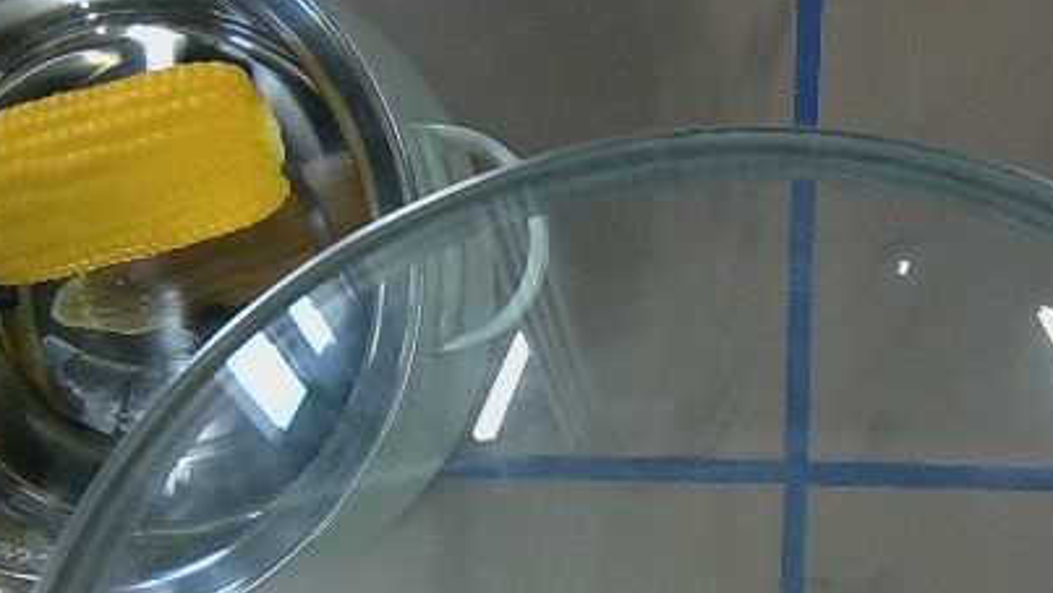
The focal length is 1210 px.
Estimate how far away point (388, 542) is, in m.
0.505
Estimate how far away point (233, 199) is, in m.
0.383
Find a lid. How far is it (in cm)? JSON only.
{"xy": [863, 437], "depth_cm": 50.2}
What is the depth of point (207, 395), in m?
0.199
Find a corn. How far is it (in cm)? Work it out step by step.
Pixel: (61, 184)
Opposite edges: (40, 99), (83, 271)
Size in pixels = √((83 - 40)² + (271 - 99)²) = 177 px
Physical size ≈ 5.1 cm
Distance = focal length × physical size / size in pixels = 1210 × 5.1 / 177 = 34.9 cm
